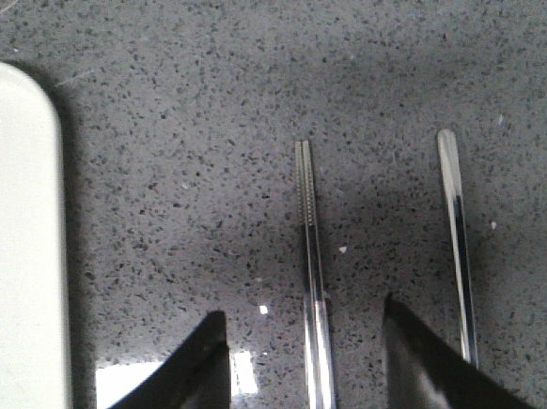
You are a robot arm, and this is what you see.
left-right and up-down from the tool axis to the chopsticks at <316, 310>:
right by 0.2 inches / down by 1.7 inches
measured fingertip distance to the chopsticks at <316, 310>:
3.7 inches
